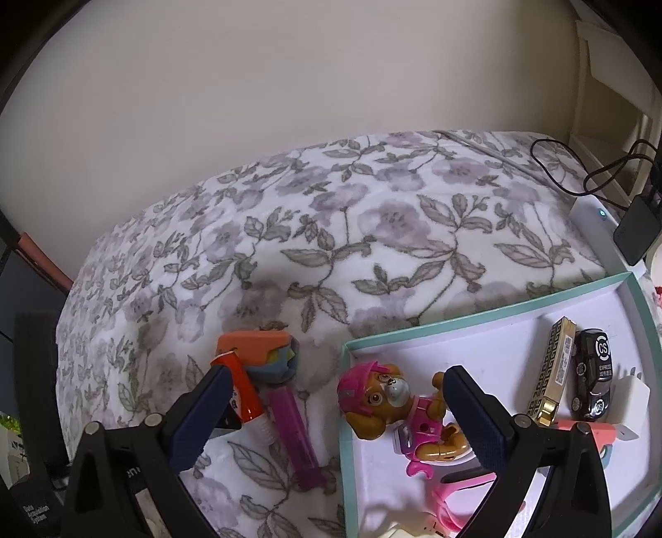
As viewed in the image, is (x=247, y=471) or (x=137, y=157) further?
(x=137, y=157)

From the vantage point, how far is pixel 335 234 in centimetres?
25.1

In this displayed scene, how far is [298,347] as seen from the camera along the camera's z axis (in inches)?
7.80

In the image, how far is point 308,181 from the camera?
31.4 centimetres

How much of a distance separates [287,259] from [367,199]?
109 mm

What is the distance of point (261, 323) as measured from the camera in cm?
21.9

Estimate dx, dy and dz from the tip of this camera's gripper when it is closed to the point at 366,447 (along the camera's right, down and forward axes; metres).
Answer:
(0.020, 0.067, 0.017)

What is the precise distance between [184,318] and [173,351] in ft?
0.134

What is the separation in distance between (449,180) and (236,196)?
0.299m

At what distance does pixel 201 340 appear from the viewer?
22.8cm

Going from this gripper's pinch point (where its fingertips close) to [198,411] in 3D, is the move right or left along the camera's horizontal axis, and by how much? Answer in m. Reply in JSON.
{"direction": "left", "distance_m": 0.049}

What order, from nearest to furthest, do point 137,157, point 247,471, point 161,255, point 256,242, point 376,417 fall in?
point 376,417, point 247,471, point 256,242, point 161,255, point 137,157

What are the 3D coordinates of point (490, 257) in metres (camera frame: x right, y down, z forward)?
(0.136, -0.030, 0.194)

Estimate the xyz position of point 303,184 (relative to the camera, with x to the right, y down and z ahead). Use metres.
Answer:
(-0.042, -0.140, 0.312)

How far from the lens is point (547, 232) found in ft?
0.617

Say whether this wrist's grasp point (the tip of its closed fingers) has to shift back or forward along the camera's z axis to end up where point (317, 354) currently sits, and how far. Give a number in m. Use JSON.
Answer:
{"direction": "forward", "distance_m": 0.064}

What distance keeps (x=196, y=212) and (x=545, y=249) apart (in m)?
0.477

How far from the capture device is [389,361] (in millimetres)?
173

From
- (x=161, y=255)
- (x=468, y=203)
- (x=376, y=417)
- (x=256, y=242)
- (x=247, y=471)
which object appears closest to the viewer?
(x=376, y=417)

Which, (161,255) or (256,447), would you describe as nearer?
(256,447)

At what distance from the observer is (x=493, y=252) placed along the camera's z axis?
19.6cm

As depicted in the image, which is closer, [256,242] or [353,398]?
[353,398]

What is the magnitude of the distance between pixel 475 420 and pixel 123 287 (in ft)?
1.626

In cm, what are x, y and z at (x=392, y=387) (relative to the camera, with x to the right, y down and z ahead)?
(2.9, 4.8, 12.0)

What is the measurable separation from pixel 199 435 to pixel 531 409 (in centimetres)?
18.6

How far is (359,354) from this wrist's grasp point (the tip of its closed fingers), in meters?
0.043

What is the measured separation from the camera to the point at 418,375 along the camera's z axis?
0.533ft
